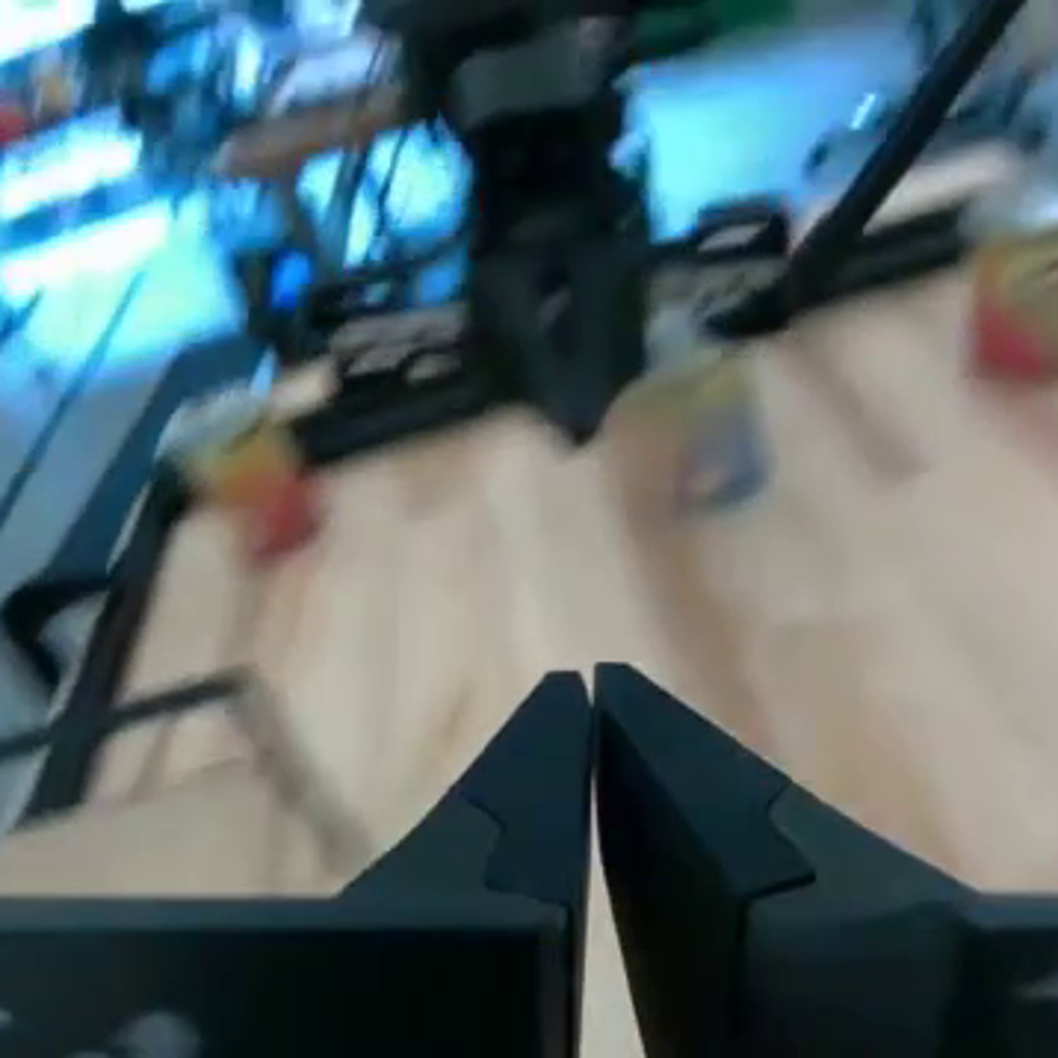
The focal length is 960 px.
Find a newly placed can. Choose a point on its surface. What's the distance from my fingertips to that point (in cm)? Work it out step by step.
Where the fingertips would meet: at (583, 709), depth ≈ 11.0 cm
Newly placed can: at (1032, 223), depth ≈ 50.2 cm
Forward = object depth − fingertip depth = 50.2 − 11.0 = 39.2 cm
Right of the fingertips ≈ 27.4 cm
Down from the fingertips ≈ -18.8 cm
Straight-line distance = √(forward² + right² + down²) = √(39.2² + 27.4² + (-18.8)²) = 51.4 cm
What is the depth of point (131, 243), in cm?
388.3
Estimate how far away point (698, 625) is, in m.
0.48
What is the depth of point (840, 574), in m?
0.48
